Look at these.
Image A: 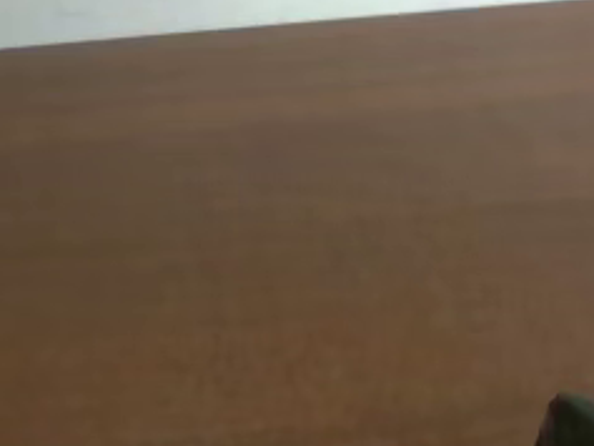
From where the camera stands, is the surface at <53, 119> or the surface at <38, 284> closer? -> surface at <38, 284>
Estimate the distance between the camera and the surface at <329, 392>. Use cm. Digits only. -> 32.7
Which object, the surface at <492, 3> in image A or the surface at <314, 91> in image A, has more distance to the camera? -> surface at <492, 3> in image A
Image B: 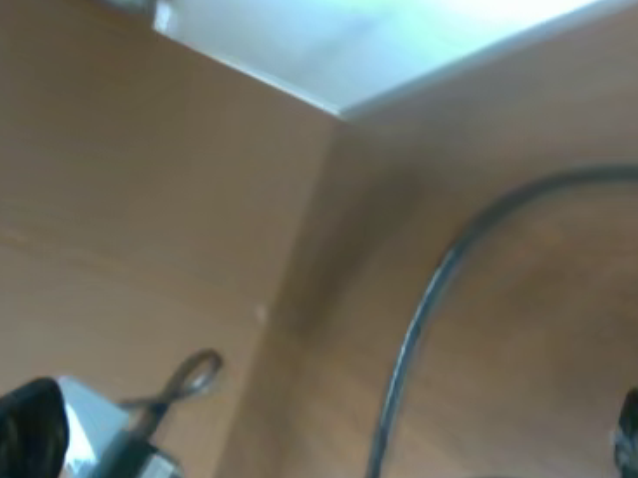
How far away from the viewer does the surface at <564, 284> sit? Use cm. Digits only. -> 42.4
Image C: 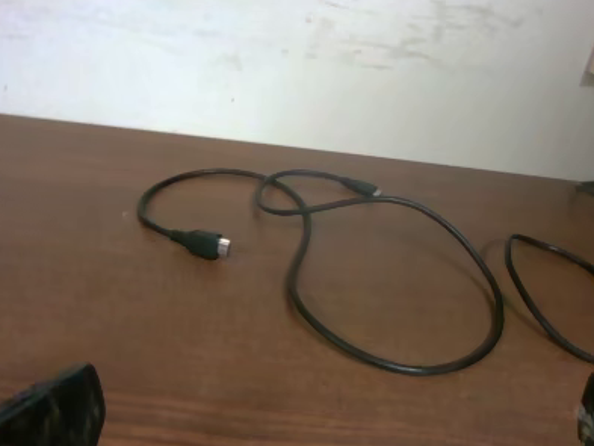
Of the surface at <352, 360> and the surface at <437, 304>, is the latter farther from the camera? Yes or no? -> yes
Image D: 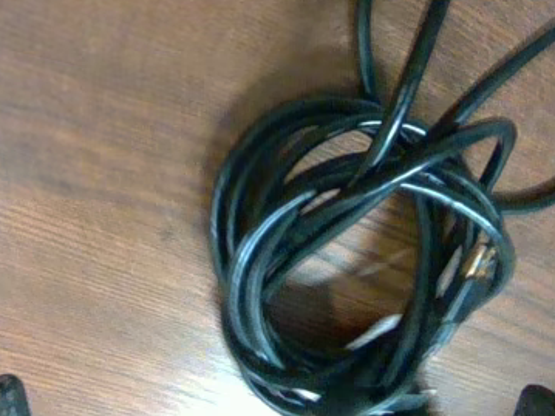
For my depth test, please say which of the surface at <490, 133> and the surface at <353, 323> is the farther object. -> surface at <353, 323>
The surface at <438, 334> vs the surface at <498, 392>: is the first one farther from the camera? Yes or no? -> no
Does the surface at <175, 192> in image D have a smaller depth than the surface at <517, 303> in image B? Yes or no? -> yes
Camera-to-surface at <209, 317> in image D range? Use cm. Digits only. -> 19.5
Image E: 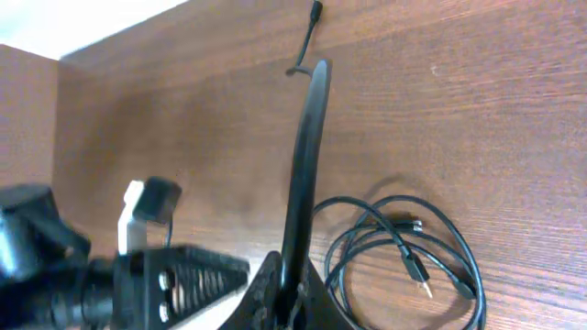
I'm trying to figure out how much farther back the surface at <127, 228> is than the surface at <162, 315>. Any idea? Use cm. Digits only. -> 5.9
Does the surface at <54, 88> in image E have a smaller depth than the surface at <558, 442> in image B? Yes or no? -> no
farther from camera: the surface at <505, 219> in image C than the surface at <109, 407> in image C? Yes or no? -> yes
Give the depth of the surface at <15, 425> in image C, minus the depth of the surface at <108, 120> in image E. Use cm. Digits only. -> -56.9
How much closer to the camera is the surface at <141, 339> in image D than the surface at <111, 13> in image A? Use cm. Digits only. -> 40.2
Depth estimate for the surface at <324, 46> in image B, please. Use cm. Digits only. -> 83.2
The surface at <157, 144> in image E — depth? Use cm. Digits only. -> 54.7
